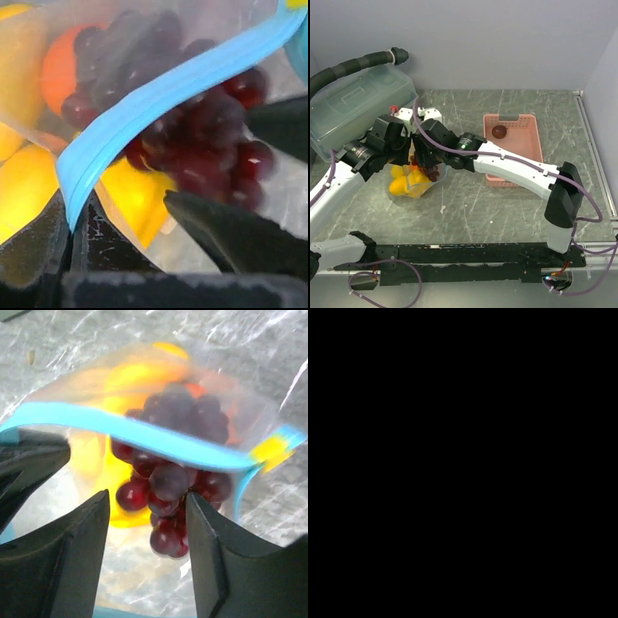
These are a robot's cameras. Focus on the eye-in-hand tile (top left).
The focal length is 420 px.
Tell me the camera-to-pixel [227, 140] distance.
0.172 metres.
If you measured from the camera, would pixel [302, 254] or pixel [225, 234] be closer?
Pixel [302, 254].
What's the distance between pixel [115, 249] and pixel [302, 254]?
0.036 metres.
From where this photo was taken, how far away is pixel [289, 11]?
0.143 metres.
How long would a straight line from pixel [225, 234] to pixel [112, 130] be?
0.041 metres.
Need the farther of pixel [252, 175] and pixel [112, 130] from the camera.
Pixel [252, 175].
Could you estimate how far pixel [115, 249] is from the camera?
0.087 metres.
